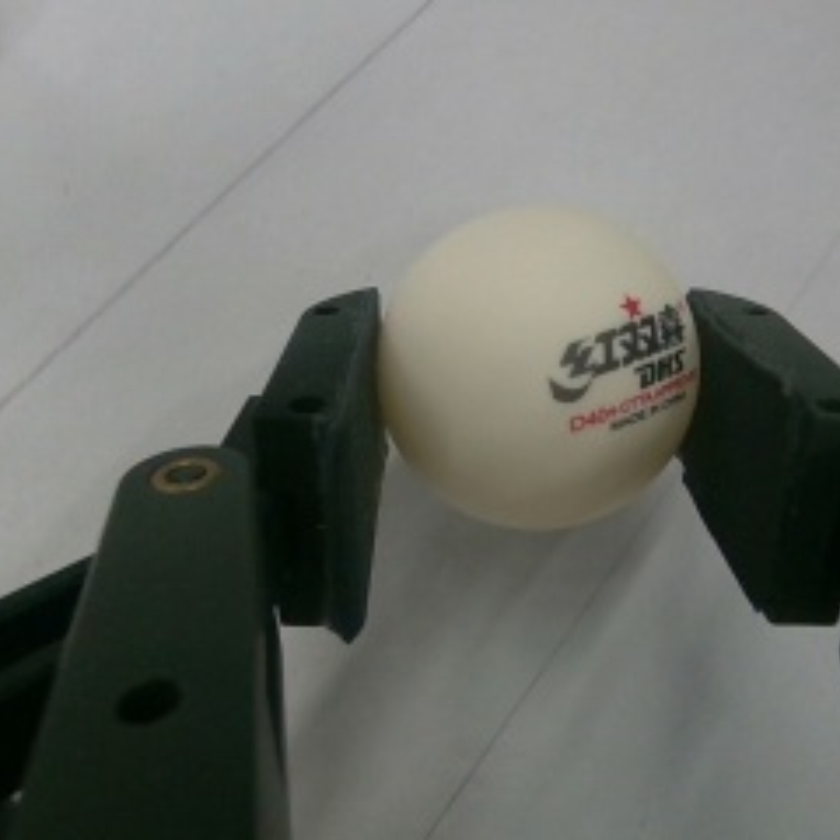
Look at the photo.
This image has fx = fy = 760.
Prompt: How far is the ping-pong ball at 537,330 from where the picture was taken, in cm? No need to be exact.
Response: 9 centimetres

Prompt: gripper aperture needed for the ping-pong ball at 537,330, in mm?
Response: 42 millimetres

